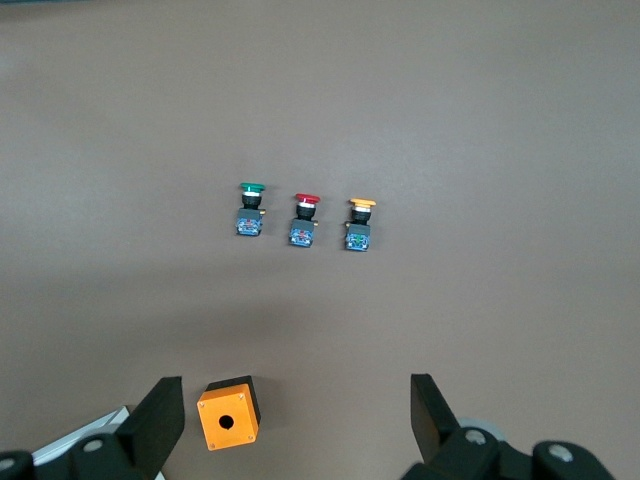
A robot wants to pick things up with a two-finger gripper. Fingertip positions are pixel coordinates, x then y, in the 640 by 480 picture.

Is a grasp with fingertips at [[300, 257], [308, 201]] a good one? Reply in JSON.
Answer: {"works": false, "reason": "finger_hits_object"}

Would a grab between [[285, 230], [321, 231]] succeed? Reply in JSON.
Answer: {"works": true}

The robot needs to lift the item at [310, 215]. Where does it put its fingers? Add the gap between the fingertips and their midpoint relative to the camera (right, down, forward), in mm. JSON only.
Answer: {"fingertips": [[286, 217], [323, 223]], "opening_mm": 58, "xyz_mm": [-26, -33, 602]}

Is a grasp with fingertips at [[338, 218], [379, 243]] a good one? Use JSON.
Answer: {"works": true}

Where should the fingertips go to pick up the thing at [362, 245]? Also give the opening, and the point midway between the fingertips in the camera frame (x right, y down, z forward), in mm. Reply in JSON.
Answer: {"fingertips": [[341, 221], [375, 227]], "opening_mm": 54, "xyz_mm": [56, -26, 602]}

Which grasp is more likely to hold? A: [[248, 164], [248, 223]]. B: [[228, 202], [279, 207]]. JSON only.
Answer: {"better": "B", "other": "finger_hits_object"}

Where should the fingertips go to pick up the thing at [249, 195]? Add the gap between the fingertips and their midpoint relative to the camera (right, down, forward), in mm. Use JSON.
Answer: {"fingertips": [[235, 206], [271, 212]], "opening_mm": 57, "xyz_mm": [-106, -49, 599]}

